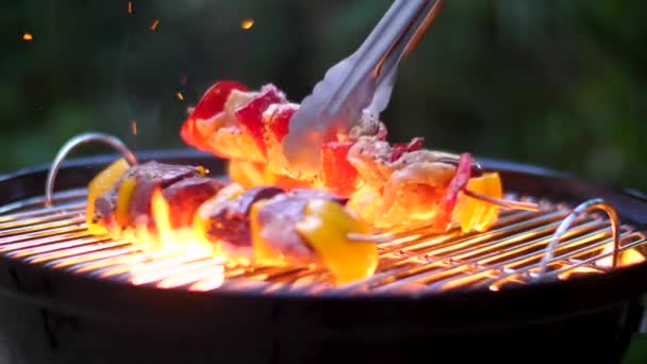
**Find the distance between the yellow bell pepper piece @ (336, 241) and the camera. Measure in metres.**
0.742

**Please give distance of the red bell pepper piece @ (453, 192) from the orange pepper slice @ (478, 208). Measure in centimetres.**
5.0

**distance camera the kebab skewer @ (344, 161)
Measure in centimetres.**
83.9

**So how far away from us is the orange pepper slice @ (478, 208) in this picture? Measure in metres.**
0.844

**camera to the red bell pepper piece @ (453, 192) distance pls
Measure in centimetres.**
79.9

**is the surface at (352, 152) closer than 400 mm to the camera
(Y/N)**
N

